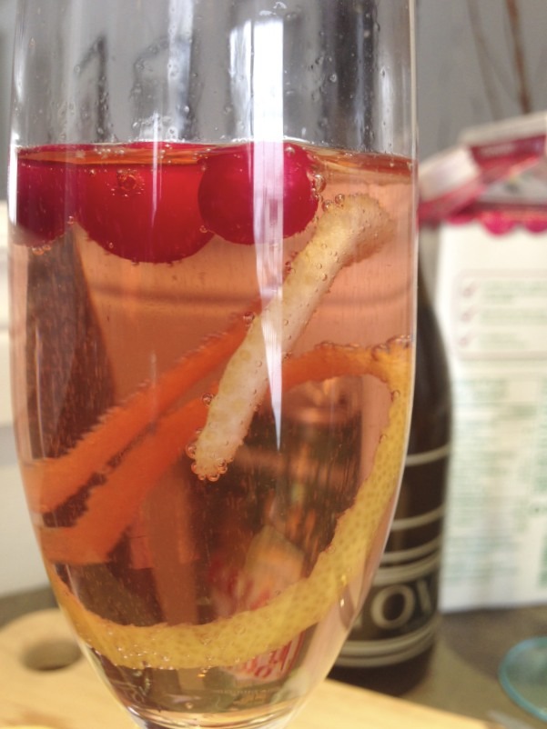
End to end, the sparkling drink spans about 3 in.
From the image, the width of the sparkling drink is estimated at 2 in.
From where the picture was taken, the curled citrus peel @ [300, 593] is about 7 in away.
